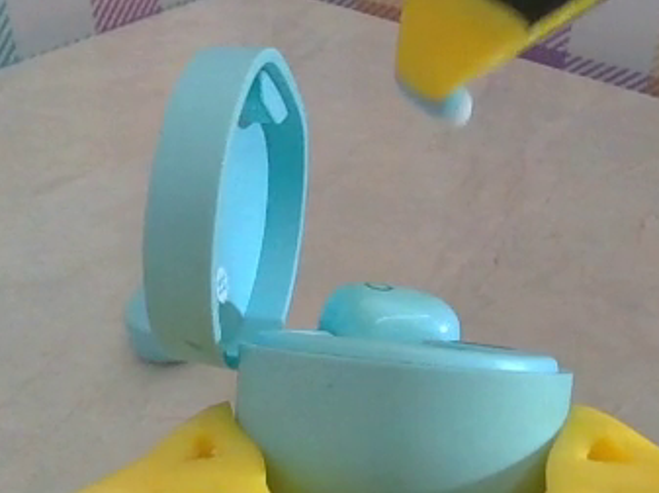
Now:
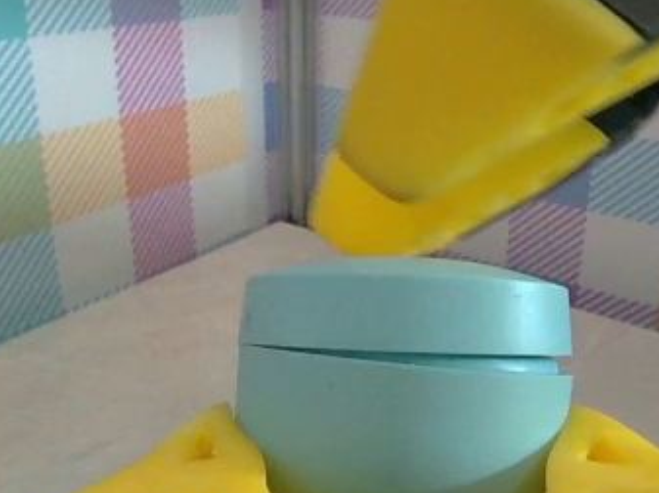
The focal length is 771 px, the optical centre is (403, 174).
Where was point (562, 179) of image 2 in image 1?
moved
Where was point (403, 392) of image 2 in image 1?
moved
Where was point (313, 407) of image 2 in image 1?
moved
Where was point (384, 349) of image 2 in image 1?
moved
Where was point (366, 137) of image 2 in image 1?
moved
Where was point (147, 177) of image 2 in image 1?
out of view
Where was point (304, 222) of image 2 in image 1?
out of view
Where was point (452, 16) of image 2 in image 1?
moved
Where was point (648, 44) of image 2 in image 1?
moved
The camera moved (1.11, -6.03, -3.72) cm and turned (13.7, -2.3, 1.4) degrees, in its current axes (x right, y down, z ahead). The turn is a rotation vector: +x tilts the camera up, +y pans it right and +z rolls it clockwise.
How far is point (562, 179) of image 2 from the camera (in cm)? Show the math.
In image 1: it moved, so can't triangulate
Estimated depth ≈ 15.9 cm
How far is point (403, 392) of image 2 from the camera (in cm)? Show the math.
In image 1: it moved, so can't triangulate
Estimated depth ≈ 7.3 cm
